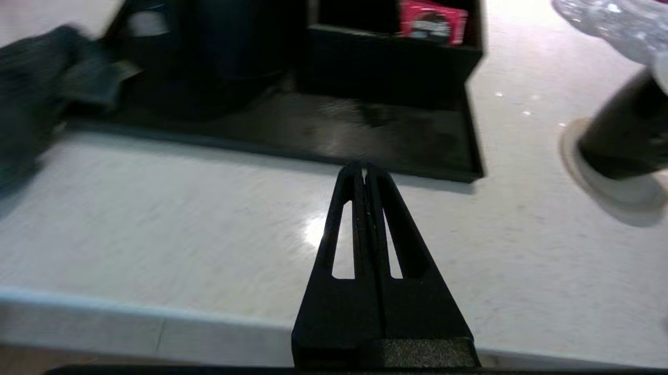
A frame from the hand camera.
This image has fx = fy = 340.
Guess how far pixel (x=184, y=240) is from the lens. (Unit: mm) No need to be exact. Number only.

244

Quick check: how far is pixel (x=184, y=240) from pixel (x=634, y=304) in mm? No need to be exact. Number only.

369

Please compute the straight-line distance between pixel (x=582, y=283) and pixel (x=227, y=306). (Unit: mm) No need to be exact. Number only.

289

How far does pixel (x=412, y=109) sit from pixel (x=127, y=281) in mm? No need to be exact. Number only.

285

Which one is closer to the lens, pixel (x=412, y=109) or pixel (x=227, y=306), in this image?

pixel (x=227, y=306)

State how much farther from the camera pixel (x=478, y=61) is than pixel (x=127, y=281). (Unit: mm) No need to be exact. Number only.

88

